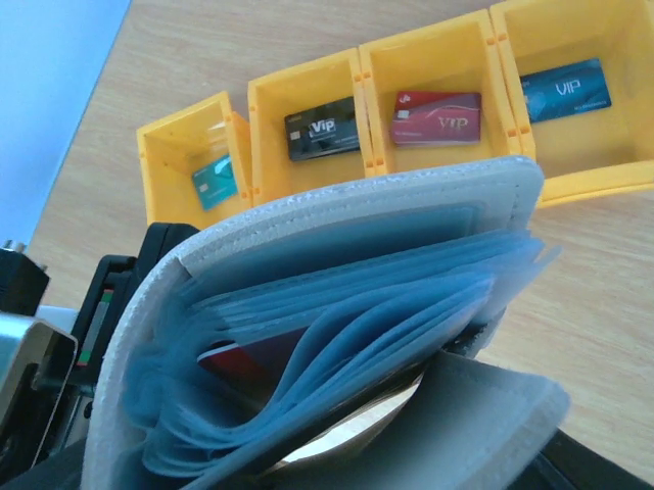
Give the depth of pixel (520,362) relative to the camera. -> ~37.0 centimetres
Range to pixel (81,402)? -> ~14.6 centimetres
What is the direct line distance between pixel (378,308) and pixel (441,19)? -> ~47.5 centimetres
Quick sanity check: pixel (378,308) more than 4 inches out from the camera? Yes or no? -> no
